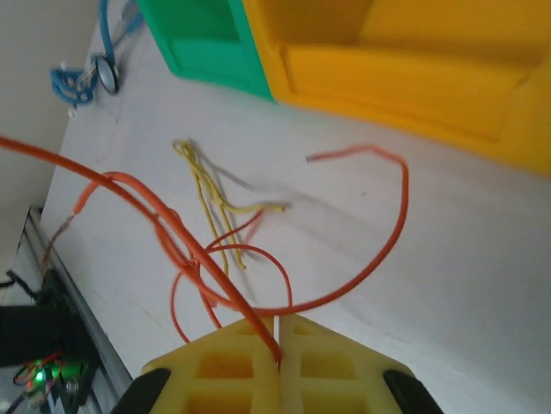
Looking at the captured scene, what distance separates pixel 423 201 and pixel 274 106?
114 millimetres

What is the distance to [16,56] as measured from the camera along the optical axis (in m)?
0.525

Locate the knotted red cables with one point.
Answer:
(188, 254)

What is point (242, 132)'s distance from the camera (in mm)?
235

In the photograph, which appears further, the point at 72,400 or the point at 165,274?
the point at 72,400

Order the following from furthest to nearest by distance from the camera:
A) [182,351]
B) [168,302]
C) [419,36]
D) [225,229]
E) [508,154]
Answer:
[168,302] → [225,229] → [419,36] → [508,154] → [182,351]

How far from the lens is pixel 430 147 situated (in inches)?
5.81

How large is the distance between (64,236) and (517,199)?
0.492m

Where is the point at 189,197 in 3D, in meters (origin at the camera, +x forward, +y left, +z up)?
(0.265, 0.066, 0.007)

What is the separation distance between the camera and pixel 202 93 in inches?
10.99

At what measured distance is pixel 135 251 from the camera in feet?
1.022

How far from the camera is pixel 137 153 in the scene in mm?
342

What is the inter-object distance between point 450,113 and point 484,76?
1.5 centimetres

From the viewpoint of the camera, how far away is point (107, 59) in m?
0.393

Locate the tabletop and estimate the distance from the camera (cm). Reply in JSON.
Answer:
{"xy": [486, 260], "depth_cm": 12.7}

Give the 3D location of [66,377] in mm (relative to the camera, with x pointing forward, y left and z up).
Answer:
(348, 213, -174)

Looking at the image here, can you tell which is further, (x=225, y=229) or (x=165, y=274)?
(x=165, y=274)

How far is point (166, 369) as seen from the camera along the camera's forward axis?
0.208 ft

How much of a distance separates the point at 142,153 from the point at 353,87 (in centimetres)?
26.0
